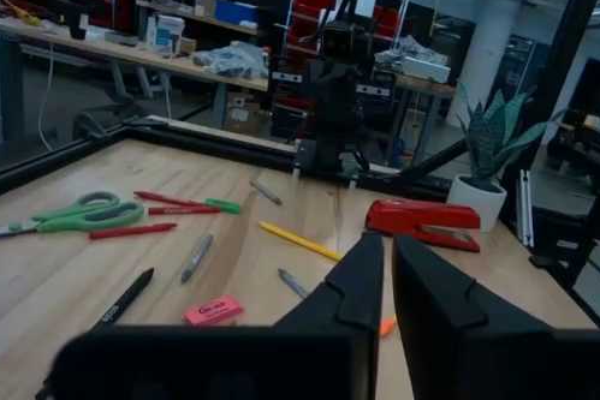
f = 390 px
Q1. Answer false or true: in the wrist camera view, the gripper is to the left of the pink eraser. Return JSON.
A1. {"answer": "false"}

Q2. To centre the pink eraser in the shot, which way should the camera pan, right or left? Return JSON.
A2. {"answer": "left"}

